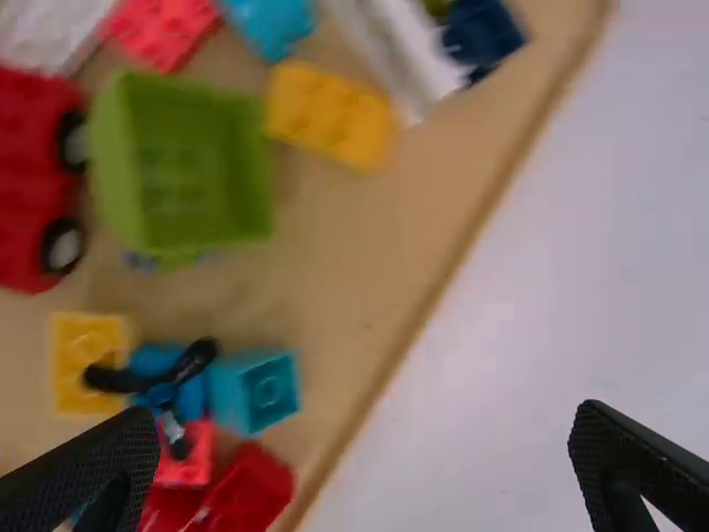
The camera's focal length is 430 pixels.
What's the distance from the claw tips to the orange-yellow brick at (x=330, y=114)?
about 14.1 centimeters

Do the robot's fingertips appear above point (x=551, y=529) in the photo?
yes

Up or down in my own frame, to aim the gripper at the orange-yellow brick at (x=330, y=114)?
up

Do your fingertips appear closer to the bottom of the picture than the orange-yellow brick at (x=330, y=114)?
yes

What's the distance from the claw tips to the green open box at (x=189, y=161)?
about 13.1 centimeters

